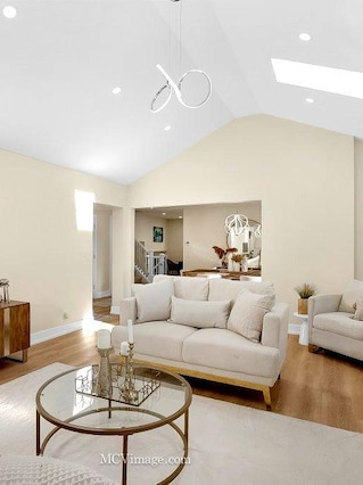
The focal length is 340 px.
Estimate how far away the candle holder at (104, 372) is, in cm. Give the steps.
Opposite edges: (104, 348), (104, 397)
Real span ≈ 30.9 cm
Span in the image = 397 - 348 = 49 px
Distance from the camera = focal length * real span / span in the image = 340 * 30.9 / 49 = 214.4 cm
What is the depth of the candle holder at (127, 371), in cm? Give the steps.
Opposite edges: (126, 341), (128, 401)
Real span ≈ 38.2 cm
Span in the image = sqrt((128 - 126)^2 + (401 - 341)^2) = 60 px
Distance from the camera = focal length * real span / span in the image = 340 * 38.2 / 60 = 216.5 cm
